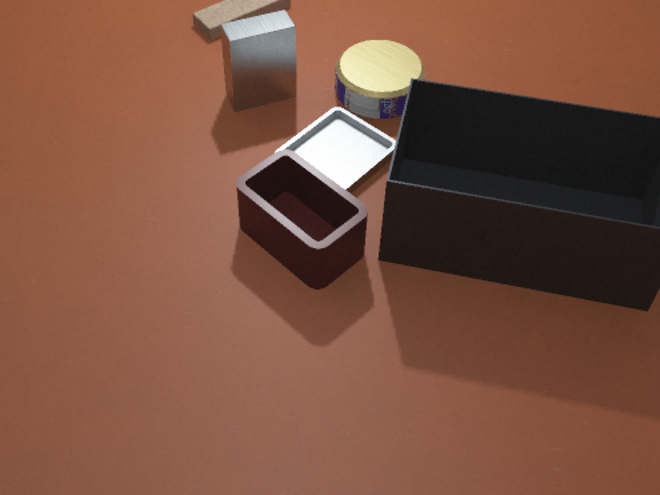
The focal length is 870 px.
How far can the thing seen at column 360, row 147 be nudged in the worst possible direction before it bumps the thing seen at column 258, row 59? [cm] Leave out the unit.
4.4
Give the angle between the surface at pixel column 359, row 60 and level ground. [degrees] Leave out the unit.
0
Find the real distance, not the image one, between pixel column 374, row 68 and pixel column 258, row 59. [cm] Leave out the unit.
11.1
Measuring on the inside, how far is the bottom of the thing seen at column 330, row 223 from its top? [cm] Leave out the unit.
4.5
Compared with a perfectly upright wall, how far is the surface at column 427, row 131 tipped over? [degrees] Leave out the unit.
0
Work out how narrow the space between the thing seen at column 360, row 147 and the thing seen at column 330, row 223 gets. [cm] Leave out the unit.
1.3
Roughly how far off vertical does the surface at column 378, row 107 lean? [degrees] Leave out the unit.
0
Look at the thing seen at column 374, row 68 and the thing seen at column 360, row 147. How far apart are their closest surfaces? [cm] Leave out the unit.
0.8
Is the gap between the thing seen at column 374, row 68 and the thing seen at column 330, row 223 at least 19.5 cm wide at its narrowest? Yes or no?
no
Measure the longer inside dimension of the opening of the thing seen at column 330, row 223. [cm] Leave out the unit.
8.6
